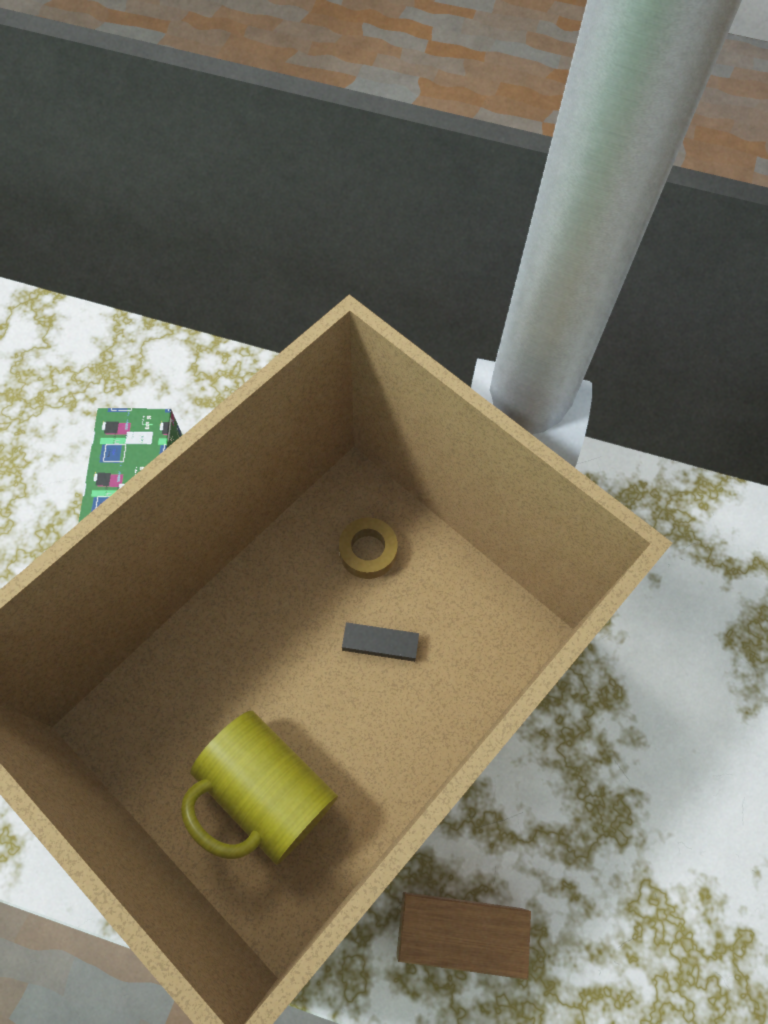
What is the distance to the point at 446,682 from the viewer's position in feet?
2.314

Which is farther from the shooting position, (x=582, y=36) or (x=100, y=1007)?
(x=100, y=1007)

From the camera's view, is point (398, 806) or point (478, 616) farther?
point (478, 616)

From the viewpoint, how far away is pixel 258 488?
0.687m

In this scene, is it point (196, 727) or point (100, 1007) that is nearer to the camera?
point (196, 727)

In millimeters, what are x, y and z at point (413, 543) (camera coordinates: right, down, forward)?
(28, 30, 758)

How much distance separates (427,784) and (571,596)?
0.202 metres

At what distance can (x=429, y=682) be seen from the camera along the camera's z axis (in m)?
0.705

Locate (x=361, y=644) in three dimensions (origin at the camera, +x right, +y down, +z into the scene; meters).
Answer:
(-0.020, 0.118, 0.704)

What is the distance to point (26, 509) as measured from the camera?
76.8 cm

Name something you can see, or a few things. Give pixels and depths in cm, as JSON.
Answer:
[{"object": "mug", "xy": [256, 790], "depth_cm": 60.1}]

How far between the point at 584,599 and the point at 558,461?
163mm

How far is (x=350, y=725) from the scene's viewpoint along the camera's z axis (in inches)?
27.11

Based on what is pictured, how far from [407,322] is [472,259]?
14.1 cm

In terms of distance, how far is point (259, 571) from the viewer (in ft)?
2.441

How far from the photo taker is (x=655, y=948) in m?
0.627

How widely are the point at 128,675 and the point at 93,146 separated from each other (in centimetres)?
53.7

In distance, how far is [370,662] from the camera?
71.1cm
